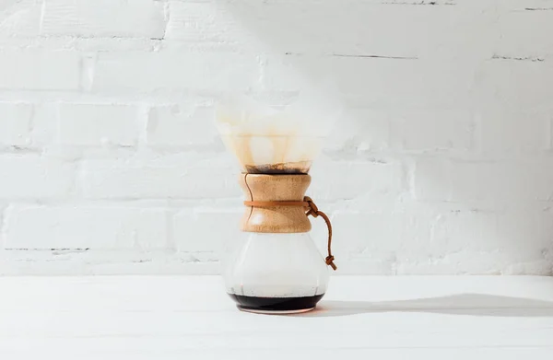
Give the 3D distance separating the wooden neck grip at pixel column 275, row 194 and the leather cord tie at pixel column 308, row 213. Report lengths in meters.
approximately 0.066 m
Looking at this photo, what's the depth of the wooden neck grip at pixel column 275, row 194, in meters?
approximately 1.442 m
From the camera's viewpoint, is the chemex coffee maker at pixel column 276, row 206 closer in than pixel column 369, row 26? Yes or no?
yes
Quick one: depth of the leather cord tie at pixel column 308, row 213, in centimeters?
approximately 148.7 cm
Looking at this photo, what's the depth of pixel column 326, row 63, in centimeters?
approximately 193.5 cm
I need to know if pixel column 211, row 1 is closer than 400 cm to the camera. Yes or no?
yes
